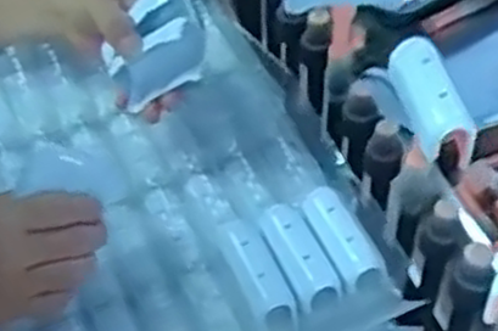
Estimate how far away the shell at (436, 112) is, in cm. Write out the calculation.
Edges: (401, 42), (463, 170)
Actual size ≈ 8.3 cm
Size in the image = sqrt((463 - 401)^2 + (170 - 42)^2) = 142 px
Focal length ≈ 900 px
Depth = focal length * actual size / size in the image = 900 * 8.3 / 142 = 52.6 cm
